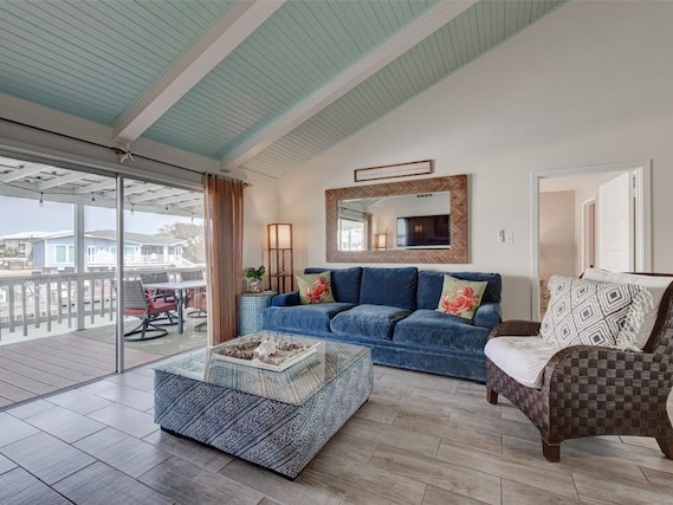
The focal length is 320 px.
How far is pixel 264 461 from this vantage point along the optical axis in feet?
5.33

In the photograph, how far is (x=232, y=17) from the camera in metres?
2.12

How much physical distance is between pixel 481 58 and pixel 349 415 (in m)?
3.83

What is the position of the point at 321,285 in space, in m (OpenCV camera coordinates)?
(-0.19, 0.41, 3.98)

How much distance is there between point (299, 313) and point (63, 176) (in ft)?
8.27

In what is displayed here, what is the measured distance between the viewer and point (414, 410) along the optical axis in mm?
2234

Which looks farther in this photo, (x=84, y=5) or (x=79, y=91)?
(x=79, y=91)

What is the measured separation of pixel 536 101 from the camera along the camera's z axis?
131 inches

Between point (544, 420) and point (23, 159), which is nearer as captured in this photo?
point (544, 420)

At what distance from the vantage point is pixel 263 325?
3812 millimetres

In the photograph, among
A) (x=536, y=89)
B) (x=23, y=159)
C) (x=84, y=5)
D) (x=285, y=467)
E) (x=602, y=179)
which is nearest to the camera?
(x=285, y=467)

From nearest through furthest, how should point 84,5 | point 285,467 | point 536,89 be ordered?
1. point 285,467
2. point 84,5
3. point 536,89

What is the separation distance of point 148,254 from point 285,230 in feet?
5.72

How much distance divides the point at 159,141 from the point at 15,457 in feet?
8.82

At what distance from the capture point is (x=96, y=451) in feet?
5.88

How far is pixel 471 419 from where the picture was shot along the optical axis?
2122mm

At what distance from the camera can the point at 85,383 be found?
8.89 ft

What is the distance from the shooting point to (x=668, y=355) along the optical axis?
1.63m

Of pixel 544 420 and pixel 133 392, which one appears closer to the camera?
pixel 544 420

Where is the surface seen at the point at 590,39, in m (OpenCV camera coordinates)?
(2.45, -2.05, 3.13)

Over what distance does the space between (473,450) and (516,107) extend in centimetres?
329

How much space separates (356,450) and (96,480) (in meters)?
1.31

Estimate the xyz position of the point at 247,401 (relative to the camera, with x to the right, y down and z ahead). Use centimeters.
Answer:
(-46, 77, 167)
